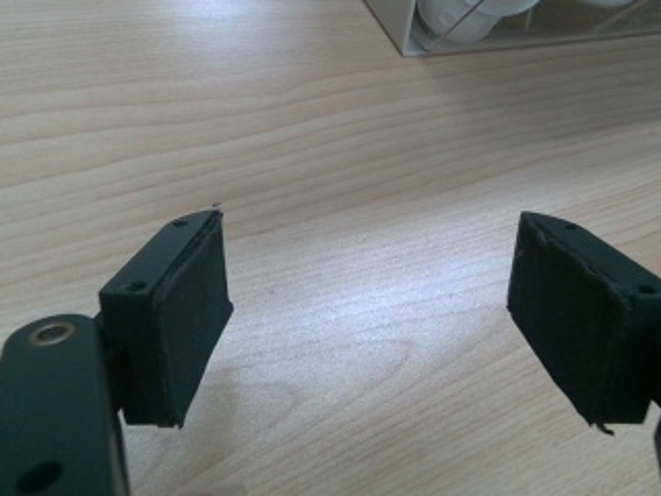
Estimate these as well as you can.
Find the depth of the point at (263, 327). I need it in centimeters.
The depth is 14.0 cm.
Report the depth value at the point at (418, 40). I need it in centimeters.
Close to 22.6 cm.
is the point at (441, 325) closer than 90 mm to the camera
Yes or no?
No
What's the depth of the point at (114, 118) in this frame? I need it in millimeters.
Depth: 174 mm.
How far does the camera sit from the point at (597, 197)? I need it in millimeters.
197 mm or so.
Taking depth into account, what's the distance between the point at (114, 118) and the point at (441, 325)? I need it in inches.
Around 5.7 in.
